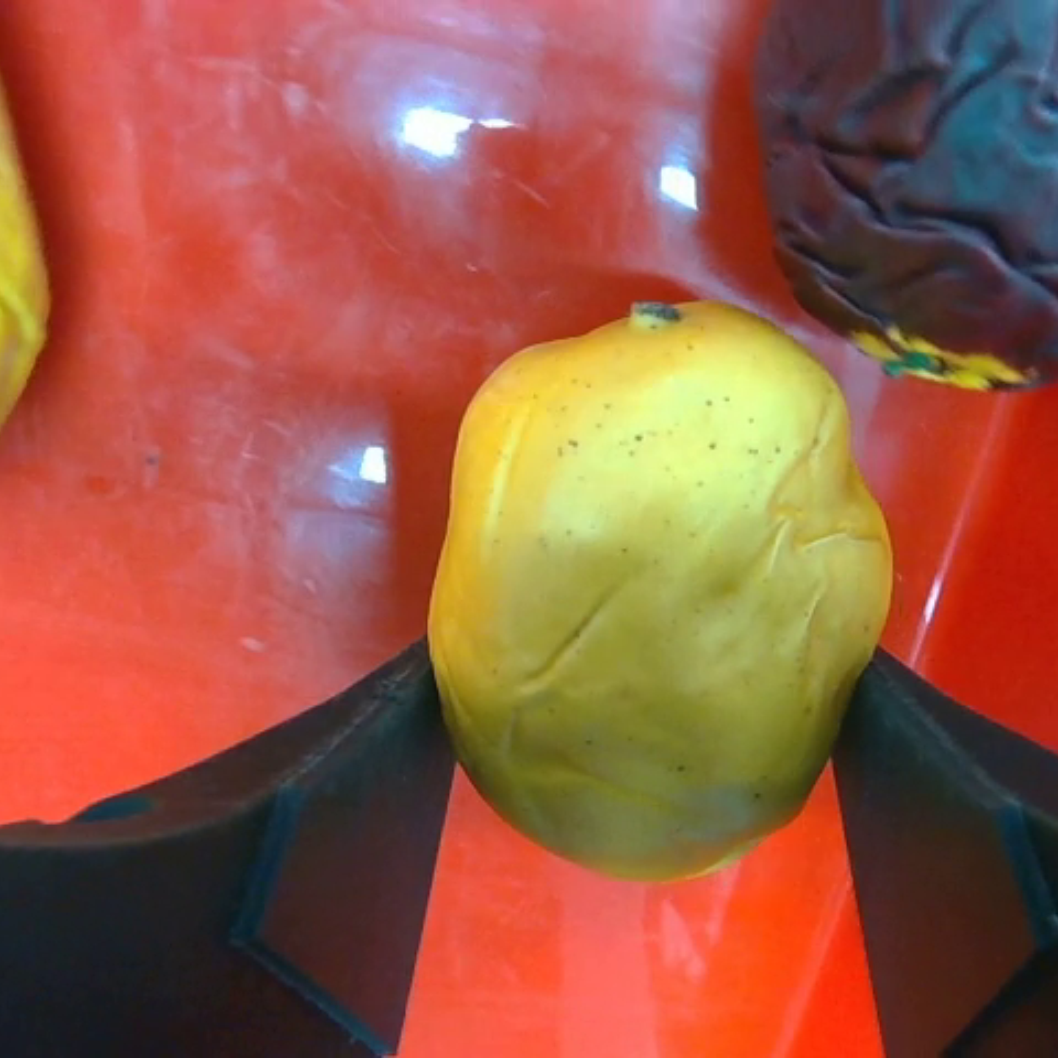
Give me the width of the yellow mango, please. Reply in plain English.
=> About 5.9 centimeters, judging by the image.
